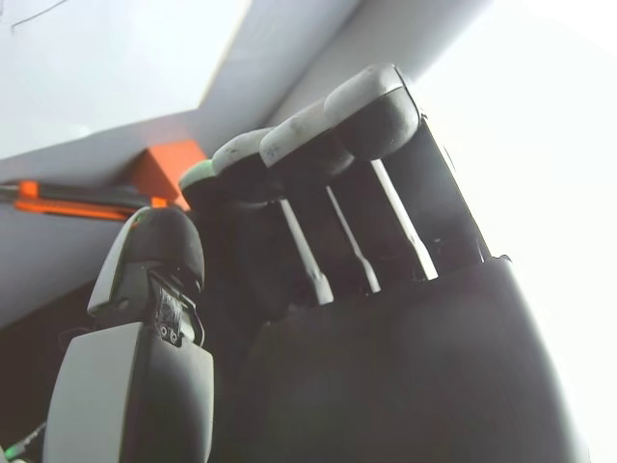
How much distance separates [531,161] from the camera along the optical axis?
376mm

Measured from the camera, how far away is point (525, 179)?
38.5 cm

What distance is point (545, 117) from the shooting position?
35.4cm

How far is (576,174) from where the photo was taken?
36.2 cm

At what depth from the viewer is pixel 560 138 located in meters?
0.355

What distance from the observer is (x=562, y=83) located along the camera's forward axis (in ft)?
1.101

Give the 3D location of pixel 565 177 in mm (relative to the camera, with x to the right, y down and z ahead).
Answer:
(275, -80, 368)

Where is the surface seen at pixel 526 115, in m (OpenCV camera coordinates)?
(0.226, -0.150, 0.362)

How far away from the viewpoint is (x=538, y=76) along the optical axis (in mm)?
343

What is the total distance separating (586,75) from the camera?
0.324 m

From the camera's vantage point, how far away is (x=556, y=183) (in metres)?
0.373

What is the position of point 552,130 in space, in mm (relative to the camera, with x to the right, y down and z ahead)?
(252, -131, 356)
